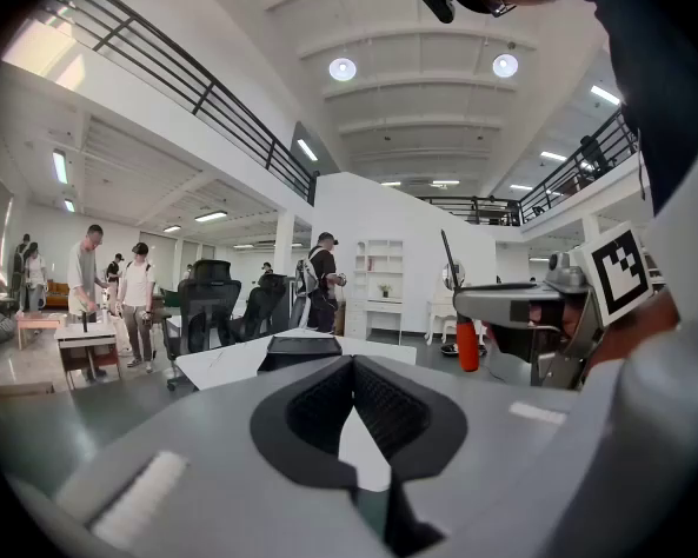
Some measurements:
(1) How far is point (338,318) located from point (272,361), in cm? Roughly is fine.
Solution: 267 centimeters
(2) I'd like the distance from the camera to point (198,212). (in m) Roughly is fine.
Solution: 3.13 meters
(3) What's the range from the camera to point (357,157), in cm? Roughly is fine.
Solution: 573 centimeters
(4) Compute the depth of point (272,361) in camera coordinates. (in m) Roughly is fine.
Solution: 0.52 meters
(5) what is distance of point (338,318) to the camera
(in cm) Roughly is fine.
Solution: 315 centimeters
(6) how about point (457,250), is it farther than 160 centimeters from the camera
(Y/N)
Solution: Y
